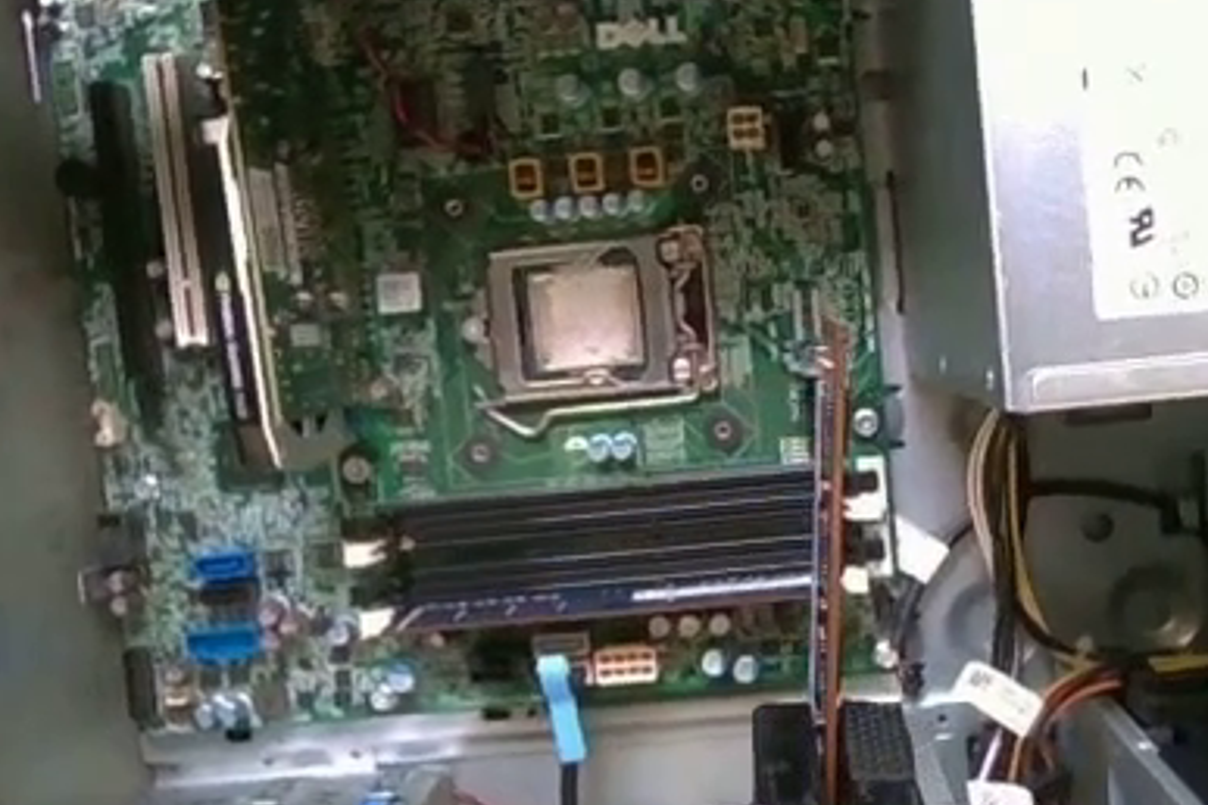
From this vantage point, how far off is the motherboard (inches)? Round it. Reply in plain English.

The photo places the motherboard at a depth of 15 inches.

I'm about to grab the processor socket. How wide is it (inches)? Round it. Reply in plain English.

The real-world width of the processor socket is close to 2 inches.

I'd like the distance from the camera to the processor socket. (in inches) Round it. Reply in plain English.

The processor socket sits 15 inches from the camera.

